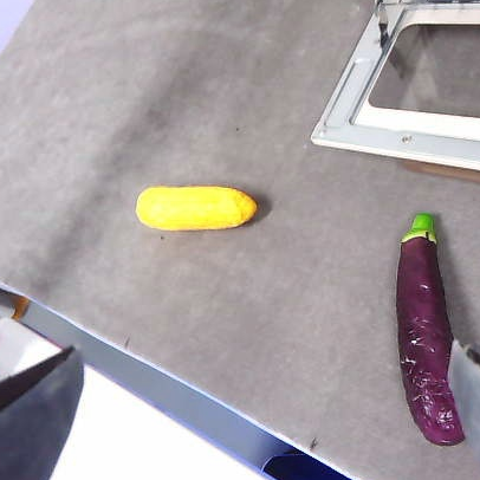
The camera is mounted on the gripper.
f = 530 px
**Question:** With the gripper opened to 2 centimeters, will the eggplant at (427, 330) fit between the fingers? Format: JSON
**Answer:** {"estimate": false}

**Question:** Please tell me the depth of the eggplant at (427, 330) as seen from the camera. (in cm) Format: JSON
**Answer:** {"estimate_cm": 35.2}

**Question:** What's the distance to the corn cob at (196, 206) from the camera position? (in cm) Format: JSON
**Answer:** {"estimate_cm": 49.0}

**Question:** How far is the eggplant at (427, 330) to the corn cob at (196, 206)? (in cm) Format: JSON
**Answer:** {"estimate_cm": 24.0}

